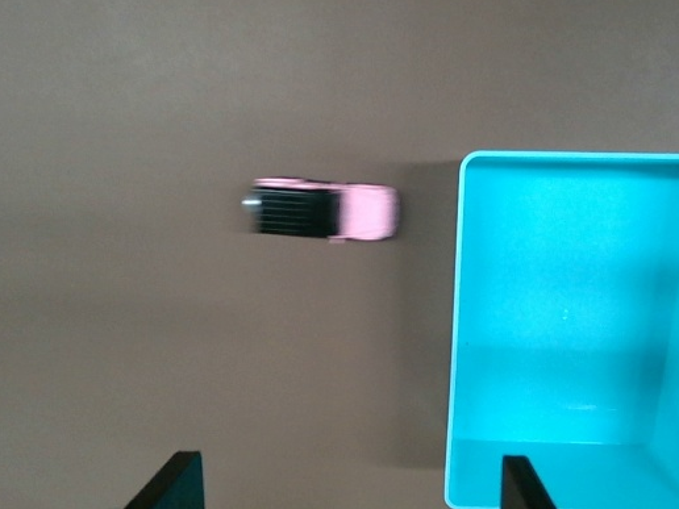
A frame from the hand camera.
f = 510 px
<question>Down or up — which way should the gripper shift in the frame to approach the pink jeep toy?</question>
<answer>Up</answer>
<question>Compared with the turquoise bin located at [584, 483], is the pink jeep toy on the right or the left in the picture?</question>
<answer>Left</answer>
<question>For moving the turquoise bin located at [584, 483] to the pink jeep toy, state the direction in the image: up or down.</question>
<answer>Up</answer>
